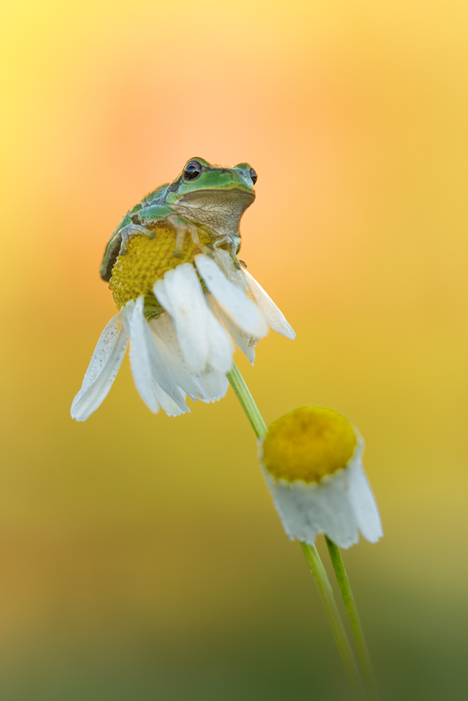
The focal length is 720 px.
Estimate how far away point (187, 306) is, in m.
0.07
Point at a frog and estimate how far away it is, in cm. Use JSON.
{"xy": [189, 210], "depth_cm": 8.0}
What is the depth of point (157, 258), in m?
0.07
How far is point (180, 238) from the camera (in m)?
0.07
